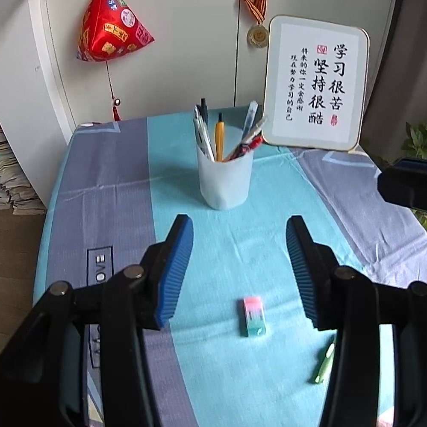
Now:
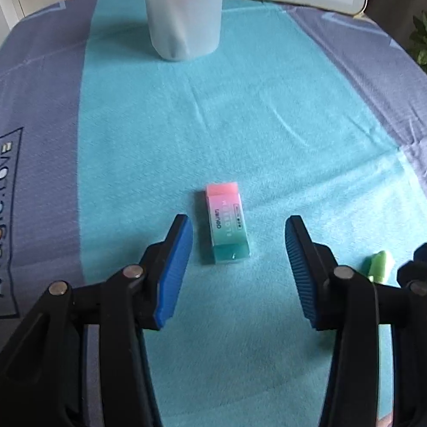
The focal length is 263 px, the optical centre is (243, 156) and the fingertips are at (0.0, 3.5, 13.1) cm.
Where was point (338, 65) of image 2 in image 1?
[329, 208]
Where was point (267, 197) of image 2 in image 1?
[276, 303]
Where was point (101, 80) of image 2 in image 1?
[168, 221]
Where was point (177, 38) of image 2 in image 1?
[221, 197]
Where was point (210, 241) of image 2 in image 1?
[246, 327]
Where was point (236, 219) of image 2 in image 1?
[260, 316]
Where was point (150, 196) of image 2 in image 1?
[211, 302]
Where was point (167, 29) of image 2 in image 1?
[215, 193]
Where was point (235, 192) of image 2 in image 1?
[259, 301]
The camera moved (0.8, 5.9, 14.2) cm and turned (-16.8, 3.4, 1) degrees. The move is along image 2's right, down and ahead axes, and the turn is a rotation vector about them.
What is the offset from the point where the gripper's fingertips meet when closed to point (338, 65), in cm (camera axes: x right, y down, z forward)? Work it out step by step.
Same point in image 1: (329, 208)
Lens distortion: too large to triangulate
Estimated depth: about 25.5 cm
Right of the camera: about 10.1 cm
Down from the camera: about -9.7 cm
From the fingertips = (right, down, depth) - fingertips = (10.1, -9.7, 25.5) - (0.0, 3.5, 13.1) = (10.1, -13.2, 12.4) cm
If I closed now, would that point be between the fingertips? no
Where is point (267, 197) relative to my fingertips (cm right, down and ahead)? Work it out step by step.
Same point in image 1: (276, 303)
Lens distortion: too large to triangulate
Estimated depth: about 16.7 cm
Right of the camera = (x - centre x) * depth / focal length = (267 - 243) * 16.7 / 263 = 1.5 cm
Down from the camera = (y - centre y) * depth / focal length = (197 - 156) * 16.7 / 263 = 2.6 cm
From the fingertips = (right, down, depth) - fingertips = (1.5, 2.6, 16.7) - (0.0, 3.5, 13.1) = (1.5, -0.9, 3.6) cm
If I closed now, would that point be between the fingertips? no
